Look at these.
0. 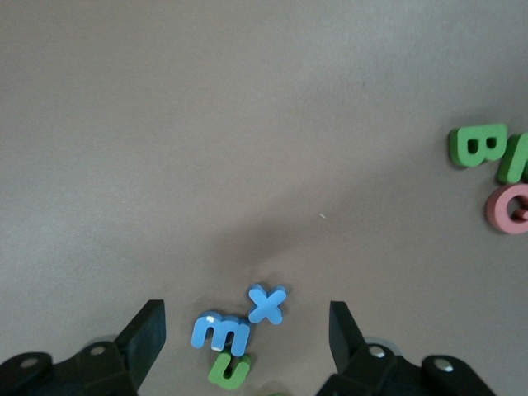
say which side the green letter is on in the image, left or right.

right

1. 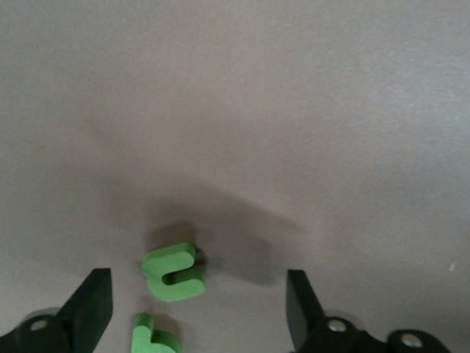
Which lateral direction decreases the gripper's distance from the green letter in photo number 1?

left

